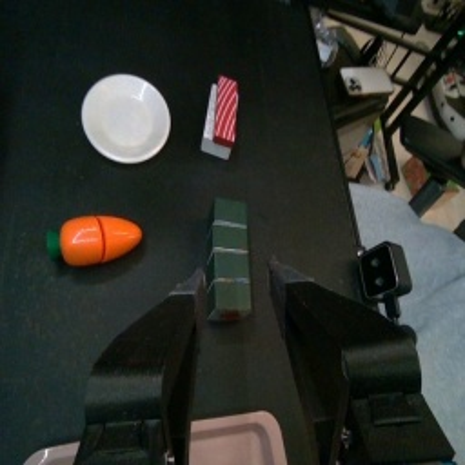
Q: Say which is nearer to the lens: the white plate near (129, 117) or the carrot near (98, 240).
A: carrot
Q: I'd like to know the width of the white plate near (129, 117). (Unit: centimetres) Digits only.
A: 10.3
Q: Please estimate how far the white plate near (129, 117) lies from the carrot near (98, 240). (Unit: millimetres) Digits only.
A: 148
